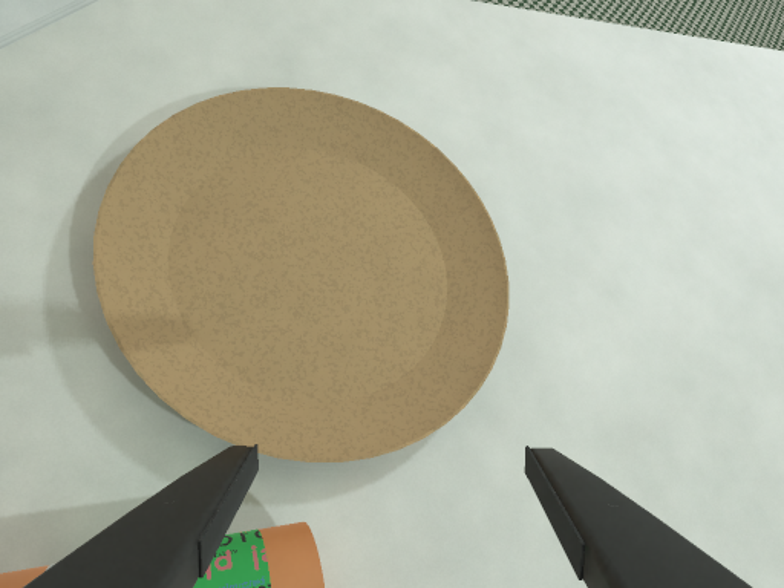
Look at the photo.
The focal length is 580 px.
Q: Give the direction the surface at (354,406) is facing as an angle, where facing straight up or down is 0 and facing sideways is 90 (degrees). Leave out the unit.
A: 23
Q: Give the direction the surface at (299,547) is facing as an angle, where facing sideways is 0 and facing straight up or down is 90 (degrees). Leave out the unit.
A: 48
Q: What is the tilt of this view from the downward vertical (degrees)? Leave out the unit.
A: 31
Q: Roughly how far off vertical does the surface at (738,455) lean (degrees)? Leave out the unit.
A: 90
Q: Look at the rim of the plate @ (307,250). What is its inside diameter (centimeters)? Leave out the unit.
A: 17.5
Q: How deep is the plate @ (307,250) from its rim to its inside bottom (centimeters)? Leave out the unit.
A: 1.3
